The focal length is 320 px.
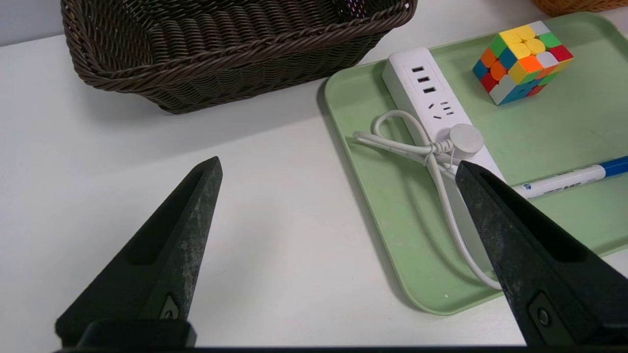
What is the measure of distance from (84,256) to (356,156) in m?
0.272

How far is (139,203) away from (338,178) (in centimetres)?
19.7

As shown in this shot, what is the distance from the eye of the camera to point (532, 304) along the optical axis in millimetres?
79

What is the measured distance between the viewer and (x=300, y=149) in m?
0.331

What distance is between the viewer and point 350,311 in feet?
0.883

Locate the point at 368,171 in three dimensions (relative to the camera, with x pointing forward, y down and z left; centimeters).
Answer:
(31.9, -0.7, -5.6)

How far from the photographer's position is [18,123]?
339mm

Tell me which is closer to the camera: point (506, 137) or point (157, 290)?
point (157, 290)

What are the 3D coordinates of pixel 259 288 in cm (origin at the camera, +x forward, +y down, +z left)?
(27.6, 9.6, 4.7)

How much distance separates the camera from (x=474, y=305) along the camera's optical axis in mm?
263

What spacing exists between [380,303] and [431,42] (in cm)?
31.4

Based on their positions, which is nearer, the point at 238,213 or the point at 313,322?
the point at 313,322

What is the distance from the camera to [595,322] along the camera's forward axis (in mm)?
60

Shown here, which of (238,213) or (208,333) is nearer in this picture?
(208,333)

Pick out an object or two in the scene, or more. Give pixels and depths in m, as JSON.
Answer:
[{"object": "multicoloured puzzle cube", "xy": [522, 61], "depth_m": 0.307}, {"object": "white marker", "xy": [569, 179], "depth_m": 0.302}, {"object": "pale green tray", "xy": [373, 171], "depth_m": 0.319}, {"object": "white power strip", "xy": [431, 92], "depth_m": 0.321}]

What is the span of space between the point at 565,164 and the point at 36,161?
0.547 m

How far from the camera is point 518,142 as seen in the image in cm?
33.5

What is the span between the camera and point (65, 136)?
33.4cm
